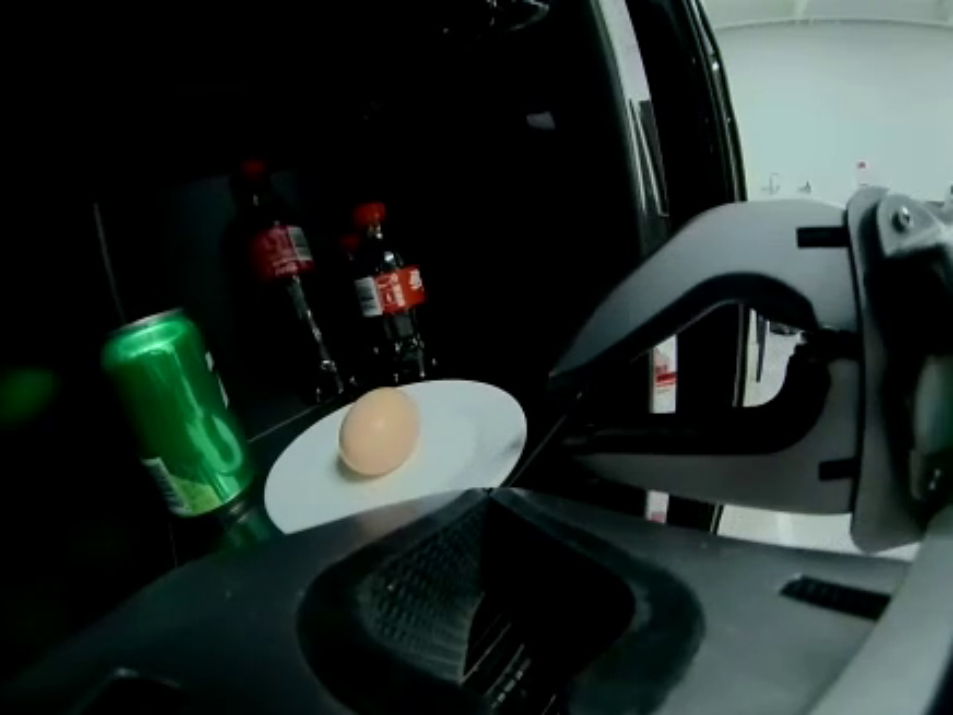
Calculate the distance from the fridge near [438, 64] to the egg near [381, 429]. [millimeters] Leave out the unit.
295

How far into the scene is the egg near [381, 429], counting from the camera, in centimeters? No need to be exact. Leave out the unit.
17

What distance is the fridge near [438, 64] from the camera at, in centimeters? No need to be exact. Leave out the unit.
24

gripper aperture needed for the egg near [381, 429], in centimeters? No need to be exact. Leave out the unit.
4

